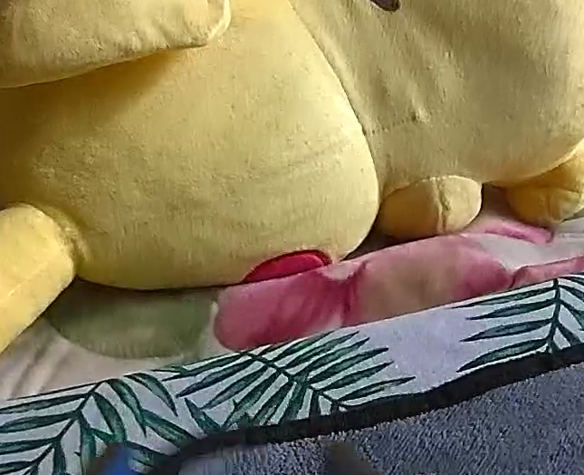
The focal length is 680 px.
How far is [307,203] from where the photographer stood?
0.341 m

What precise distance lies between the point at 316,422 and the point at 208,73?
173 millimetres

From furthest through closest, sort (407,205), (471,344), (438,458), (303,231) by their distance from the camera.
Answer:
1. (407,205)
2. (303,231)
3. (471,344)
4. (438,458)

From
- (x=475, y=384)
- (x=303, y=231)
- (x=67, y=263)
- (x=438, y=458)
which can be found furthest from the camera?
(x=303, y=231)

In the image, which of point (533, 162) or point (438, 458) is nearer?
point (438, 458)

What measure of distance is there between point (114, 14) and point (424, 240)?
203 millimetres

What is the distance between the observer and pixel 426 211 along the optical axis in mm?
375

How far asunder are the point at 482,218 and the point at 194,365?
0.219 m

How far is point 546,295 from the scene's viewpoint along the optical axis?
0.283m

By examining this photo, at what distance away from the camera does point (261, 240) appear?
1.099ft

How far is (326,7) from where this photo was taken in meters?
0.349

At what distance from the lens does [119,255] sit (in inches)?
12.53

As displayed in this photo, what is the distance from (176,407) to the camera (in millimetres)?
245

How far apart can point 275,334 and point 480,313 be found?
9.5 centimetres

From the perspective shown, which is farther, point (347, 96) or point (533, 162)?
point (533, 162)

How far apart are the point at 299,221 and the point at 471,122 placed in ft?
0.374

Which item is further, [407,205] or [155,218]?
[407,205]

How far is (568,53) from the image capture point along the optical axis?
360 millimetres

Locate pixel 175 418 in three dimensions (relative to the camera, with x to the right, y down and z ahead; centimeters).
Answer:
(-4.3, 6.6, 24.0)

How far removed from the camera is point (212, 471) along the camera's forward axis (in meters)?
0.204

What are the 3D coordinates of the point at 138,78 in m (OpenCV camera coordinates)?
(-0.070, -0.075, 0.303)

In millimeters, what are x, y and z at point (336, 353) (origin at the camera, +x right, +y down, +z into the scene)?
(18, 46, 263)

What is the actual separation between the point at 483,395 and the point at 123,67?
0.689 feet
